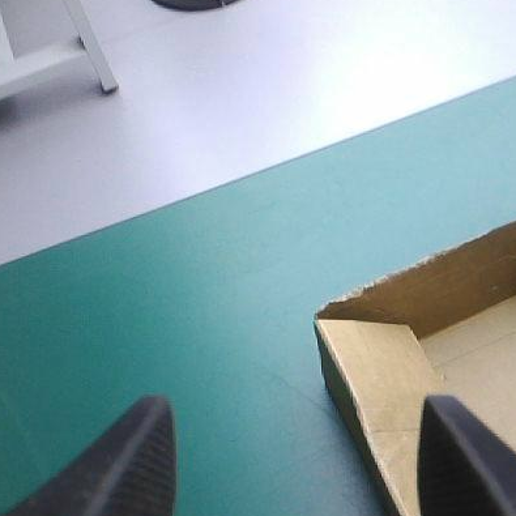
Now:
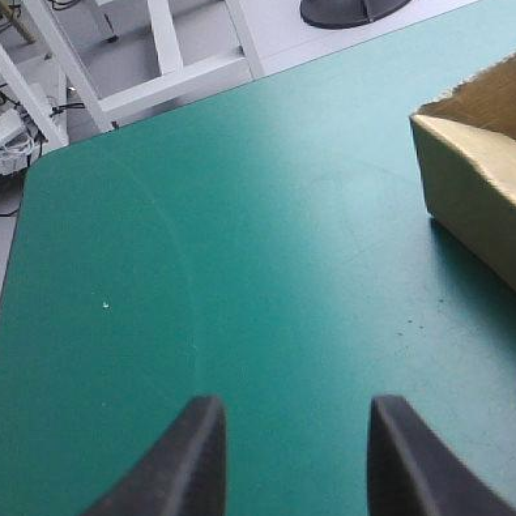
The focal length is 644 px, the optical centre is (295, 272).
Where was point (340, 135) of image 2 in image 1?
[224, 313]
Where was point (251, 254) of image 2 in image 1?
hidden
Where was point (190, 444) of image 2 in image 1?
on the gripper
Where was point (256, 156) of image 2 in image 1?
[132, 336]
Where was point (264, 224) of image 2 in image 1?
hidden
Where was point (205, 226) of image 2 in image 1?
[81, 442]
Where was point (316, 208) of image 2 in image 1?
[208, 421]
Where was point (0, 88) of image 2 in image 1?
out of view
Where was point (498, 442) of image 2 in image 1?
out of view
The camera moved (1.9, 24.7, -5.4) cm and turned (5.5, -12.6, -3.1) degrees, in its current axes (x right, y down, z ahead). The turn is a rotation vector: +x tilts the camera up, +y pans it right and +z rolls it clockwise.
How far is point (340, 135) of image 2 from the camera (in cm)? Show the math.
Same point in image 1: (224, 313)
Lens distortion: small
With the camera's turn undone = (224, 313) rotated by (-5.5, 12.6, 3.1) degrees = (362, 376)
Parallax in y = 376 − 135 = 241 px
Pixels from centre = 376 − 272 = 104 px
Depth = (focal length × move down − pixels from centre × move ahead) ÷ parallax = (644 × 24.7 − 104 × (-5.4)) ÷ 241 = (15906.8 − (-561.6)) ÷ 241 = 16468.4 ÷ 241 = 68.3 cm
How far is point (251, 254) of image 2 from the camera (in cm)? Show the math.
Same point in image 1: hidden, so can't triangulate
Depth ≈ 59.8 cm
